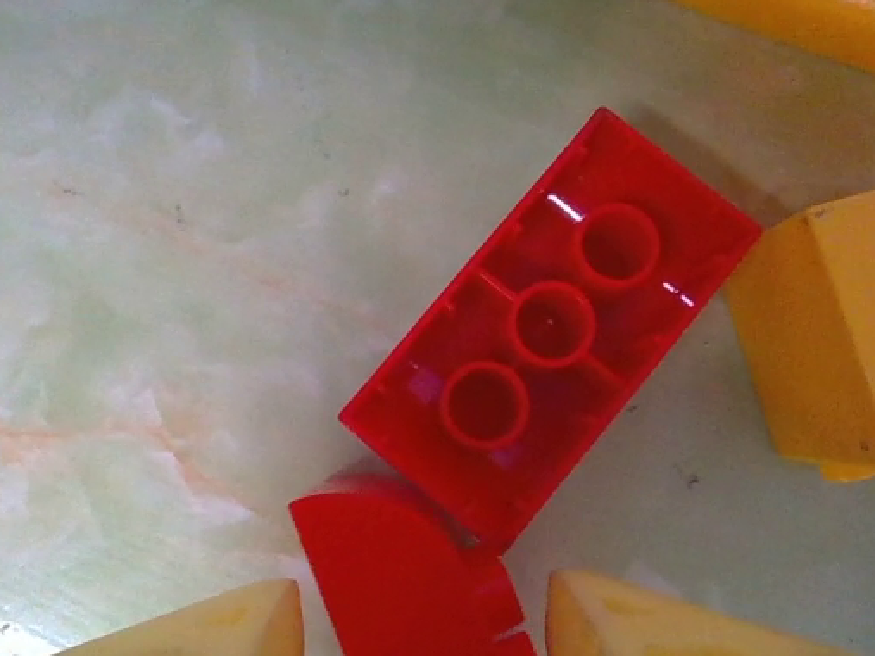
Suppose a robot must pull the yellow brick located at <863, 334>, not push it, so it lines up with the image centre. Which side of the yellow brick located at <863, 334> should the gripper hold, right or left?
left

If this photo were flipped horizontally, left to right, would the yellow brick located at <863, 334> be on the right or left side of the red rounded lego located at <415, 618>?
left

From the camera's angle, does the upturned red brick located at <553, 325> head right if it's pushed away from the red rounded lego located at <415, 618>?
yes

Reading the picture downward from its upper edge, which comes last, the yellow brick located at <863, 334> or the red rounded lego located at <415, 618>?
the red rounded lego

